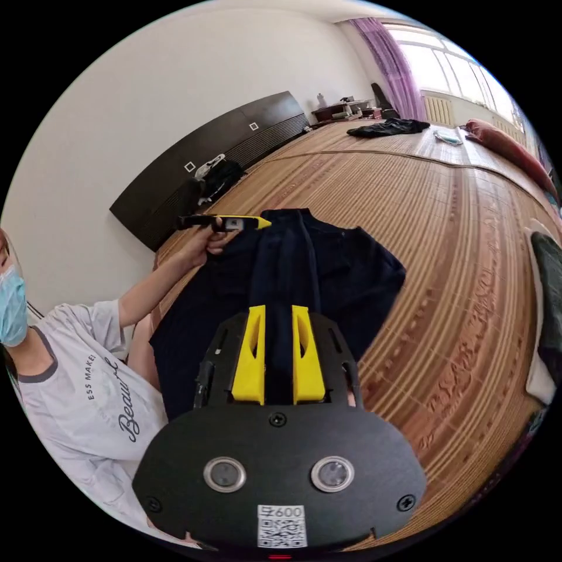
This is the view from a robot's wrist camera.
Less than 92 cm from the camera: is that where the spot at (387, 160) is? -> yes
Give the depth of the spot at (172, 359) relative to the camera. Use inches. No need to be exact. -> 17 in
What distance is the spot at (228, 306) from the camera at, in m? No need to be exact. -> 0.44 m
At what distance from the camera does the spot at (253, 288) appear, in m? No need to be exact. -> 0.42 m
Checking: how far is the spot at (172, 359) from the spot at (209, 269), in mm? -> 331 mm
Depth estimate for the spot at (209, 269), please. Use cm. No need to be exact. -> 56 cm
